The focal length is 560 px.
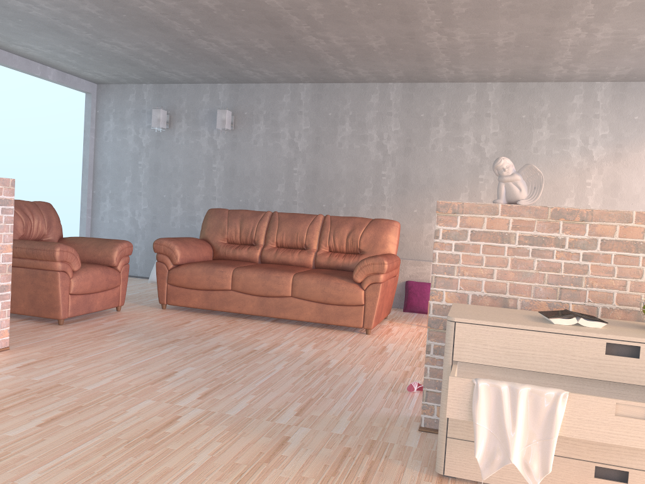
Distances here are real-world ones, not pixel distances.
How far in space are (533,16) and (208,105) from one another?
407cm

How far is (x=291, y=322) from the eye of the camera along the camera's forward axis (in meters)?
4.89

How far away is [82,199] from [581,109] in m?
6.05

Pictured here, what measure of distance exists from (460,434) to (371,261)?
2.54 meters

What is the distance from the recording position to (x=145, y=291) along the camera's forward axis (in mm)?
6115

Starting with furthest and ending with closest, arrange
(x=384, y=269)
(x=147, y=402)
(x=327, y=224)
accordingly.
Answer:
(x=327, y=224)
(x=384, y=269)
(x=147, y=402)

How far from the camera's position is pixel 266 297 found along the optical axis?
483 cm

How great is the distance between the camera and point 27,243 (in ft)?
13.7

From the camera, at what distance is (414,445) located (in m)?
2.39

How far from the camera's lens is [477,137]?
596 centimetres

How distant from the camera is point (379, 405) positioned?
113 inches

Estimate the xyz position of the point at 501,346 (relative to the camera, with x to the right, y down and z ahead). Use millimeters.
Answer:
(646, 378, 2013)

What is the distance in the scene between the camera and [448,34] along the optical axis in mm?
4490

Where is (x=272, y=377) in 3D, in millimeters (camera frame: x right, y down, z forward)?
(-290, 786, 3235)

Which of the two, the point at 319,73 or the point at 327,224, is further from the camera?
the point at 319,73

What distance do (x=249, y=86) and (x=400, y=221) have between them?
2432 millimetres

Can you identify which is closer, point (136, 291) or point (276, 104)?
point (136, 291)

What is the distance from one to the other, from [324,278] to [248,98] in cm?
299

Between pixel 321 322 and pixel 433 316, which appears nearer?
pixel 433 316

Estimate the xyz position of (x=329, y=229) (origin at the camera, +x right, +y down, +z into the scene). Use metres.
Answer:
(0.06, -0.12, 5.41)

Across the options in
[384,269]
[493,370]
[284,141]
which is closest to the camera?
[493,370]

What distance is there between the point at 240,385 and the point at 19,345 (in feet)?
5.22

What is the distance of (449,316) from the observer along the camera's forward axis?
6.85ft
